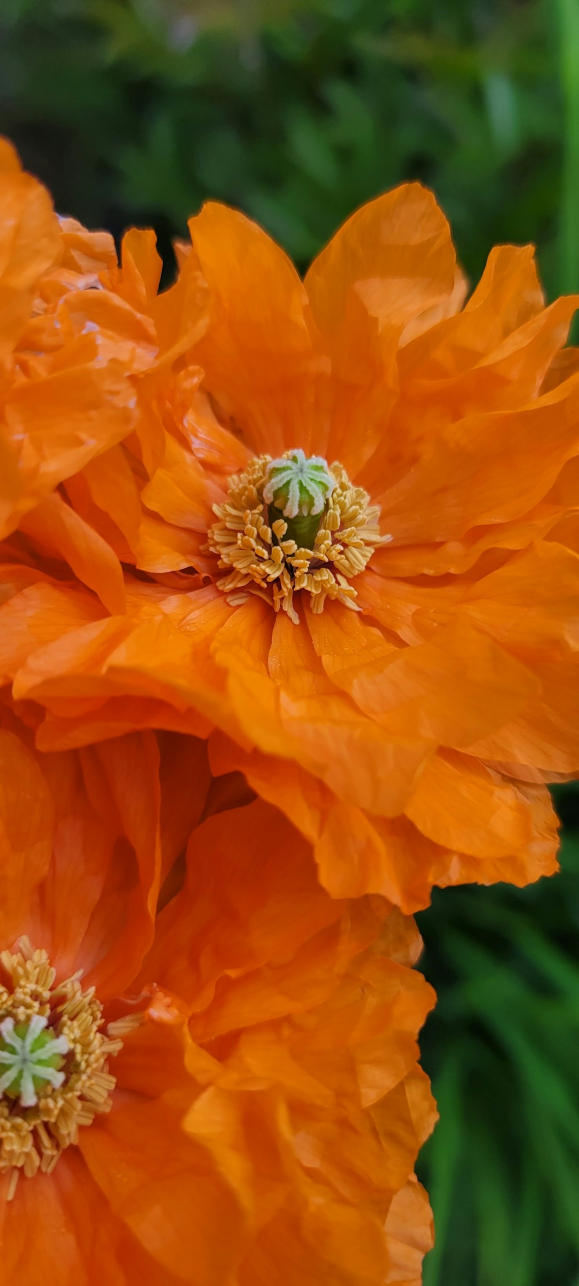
Along the viewing direction, how far away is the ring of stamen at column 275, row 543? Answer in metres. Tell me briefly. About 0.197 m from the camera.
Ranking the green ovary at column 299, row 494 and point column 244, row 1091 by distance from the camera, which comes out farther? Answer in a sentence. My answer is the green ovary at column 299, row 494.
Looking at this photo, is the orange petal at column 256, row 333 or point column 37, row 384 farther from where the picture was taken? Answer in a sentence. I think the orange petal at column 256, row 333.
